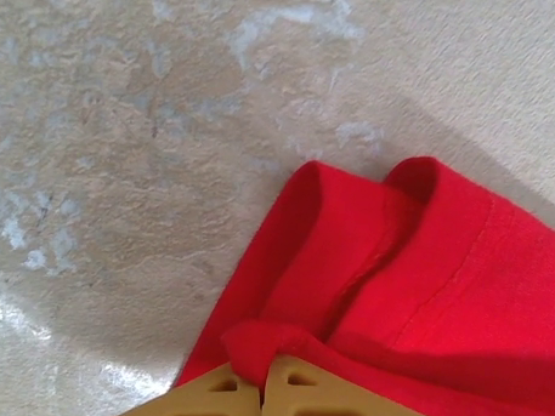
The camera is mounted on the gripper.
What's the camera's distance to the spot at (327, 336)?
10.2 centimetres

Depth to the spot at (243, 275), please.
9.8 centimetres

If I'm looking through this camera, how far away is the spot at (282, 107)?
9.3 centimetres

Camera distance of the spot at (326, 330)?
10.2 centimetres

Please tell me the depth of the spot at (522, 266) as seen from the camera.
11.0 centimetres

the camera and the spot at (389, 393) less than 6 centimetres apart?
nope

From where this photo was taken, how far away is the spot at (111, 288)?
9.4 centimetres

